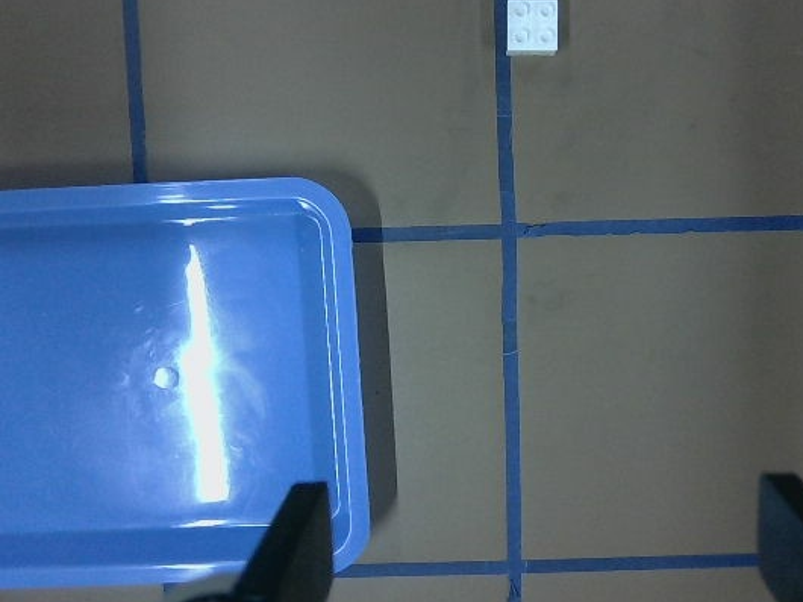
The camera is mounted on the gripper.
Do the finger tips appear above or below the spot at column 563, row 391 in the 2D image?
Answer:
below
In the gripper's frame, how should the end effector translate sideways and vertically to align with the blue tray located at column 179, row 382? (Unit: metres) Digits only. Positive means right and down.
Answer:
-0.225, 0.076
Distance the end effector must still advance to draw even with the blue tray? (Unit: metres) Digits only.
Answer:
0.317
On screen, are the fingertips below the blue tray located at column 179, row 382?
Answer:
yes
